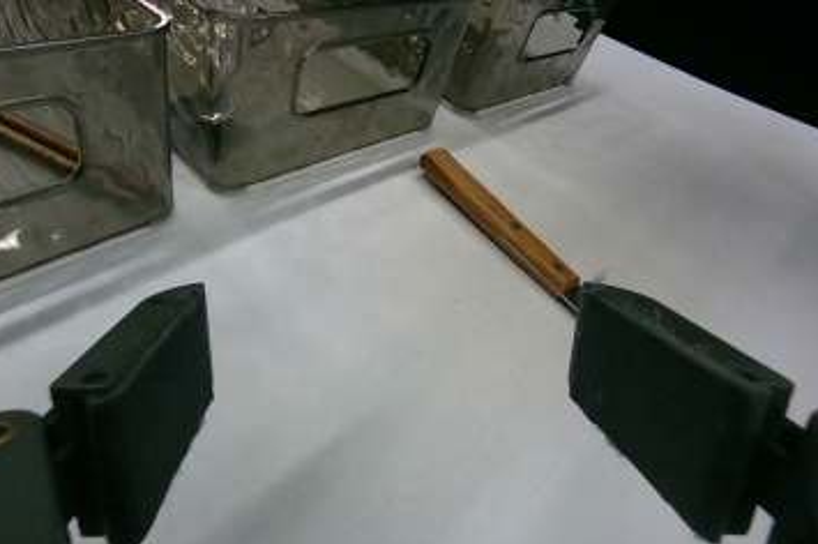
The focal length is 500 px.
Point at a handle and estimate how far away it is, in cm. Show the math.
Pixel: (445, 171)
Endpoints: (424, 153), (568, 289)
Apparent size = √((568 - 424)² + (289 - 153)²) = 198 px
Real size ≈ 9.6 cm
Distance from the camera = focal length × real size / apparent size = 500 × 9.6 / 198 = 24.2 cm
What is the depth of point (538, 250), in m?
0.223
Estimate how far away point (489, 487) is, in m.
0.152
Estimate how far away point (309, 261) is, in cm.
20.5
